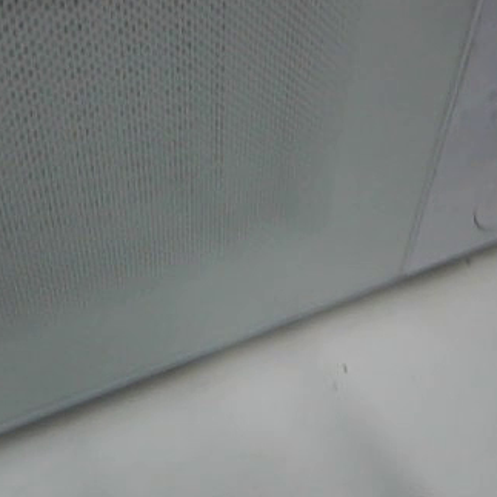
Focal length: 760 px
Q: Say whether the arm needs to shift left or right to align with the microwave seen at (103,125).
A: left
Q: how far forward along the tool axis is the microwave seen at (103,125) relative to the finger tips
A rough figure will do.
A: 0.09 m from the fingertips.
